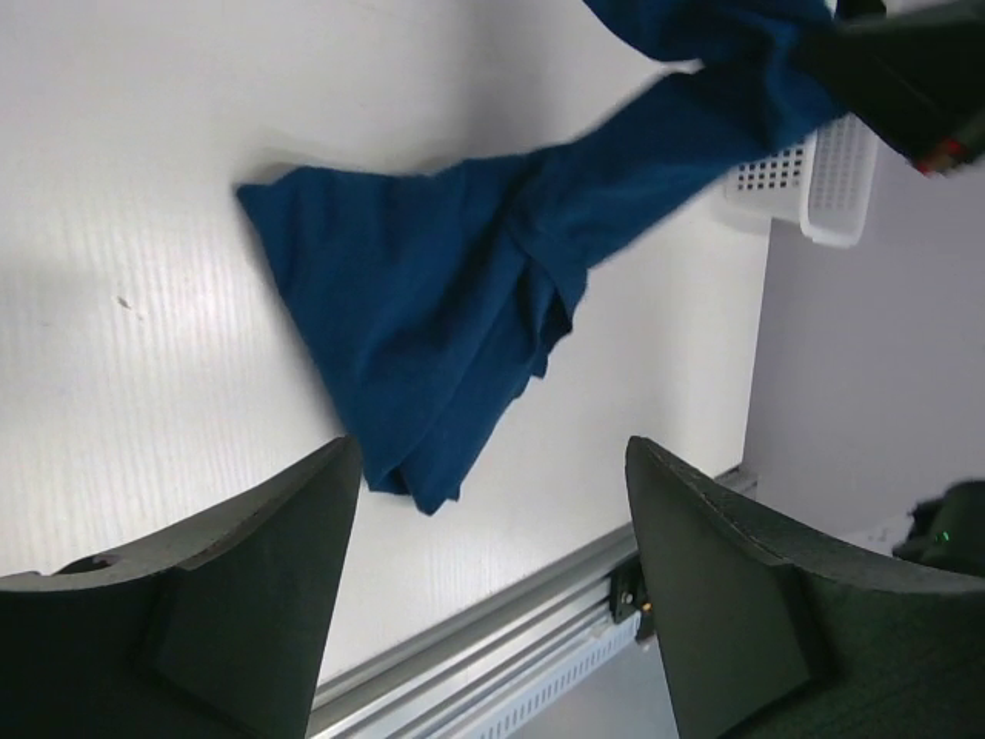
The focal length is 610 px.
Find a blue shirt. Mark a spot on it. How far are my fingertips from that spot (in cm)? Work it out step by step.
Where the fingertips would meet: pixel (489, 448), depth ≈ 14.9 cm
Blue shirt: pixel (431, 293), depth ≈ 38.6 cm
Ahead = object depth - fingertip depth = 38.6 - 14.9 = 23.7 cm
Right of the fingertips ≈ -3.9 cm
Down from the fingertips ≈ -7.2 cm
Straight-line distance = sqrt(ahead^2 + right^2 + down^2) = sqrt(23.7^2 + (-3.9)^2 + (-7.2)^2) = 25.1 cm
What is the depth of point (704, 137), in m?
0.337
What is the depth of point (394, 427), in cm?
38.9
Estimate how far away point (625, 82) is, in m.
0.542
